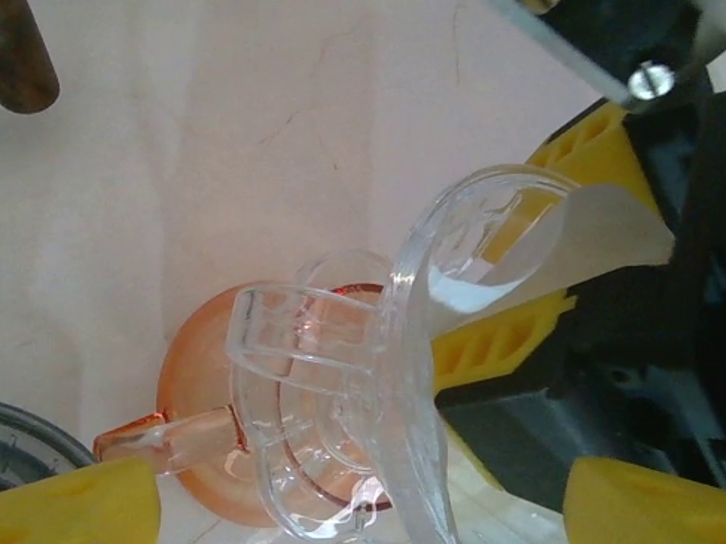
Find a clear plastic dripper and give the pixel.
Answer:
(323, 419)

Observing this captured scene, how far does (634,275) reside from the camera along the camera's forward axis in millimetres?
106

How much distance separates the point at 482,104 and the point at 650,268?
1.050 ft

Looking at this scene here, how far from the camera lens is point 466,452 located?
0.13m

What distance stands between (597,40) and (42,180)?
0.22 meters

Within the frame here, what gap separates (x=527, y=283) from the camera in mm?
135

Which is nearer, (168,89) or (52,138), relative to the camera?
(52,138)

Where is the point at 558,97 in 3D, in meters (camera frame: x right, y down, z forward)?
(0.152, -0.136, 0.456)

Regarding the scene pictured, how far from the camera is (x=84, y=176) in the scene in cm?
24.3

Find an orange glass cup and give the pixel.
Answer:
[197, 375]

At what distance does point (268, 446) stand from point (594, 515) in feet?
0.38

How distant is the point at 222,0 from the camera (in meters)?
0.30

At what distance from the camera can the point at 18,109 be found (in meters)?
0.20

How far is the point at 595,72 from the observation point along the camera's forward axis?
0.298 feet

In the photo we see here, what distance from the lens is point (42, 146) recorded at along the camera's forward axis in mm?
236

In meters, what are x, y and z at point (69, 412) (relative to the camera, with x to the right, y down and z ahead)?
(-0.113, 0.054, 0.221)

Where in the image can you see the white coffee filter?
[613,234]

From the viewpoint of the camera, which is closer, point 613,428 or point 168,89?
point 613,428

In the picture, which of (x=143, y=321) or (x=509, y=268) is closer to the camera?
(x=509, y=268)

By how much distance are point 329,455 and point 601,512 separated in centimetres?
11.4
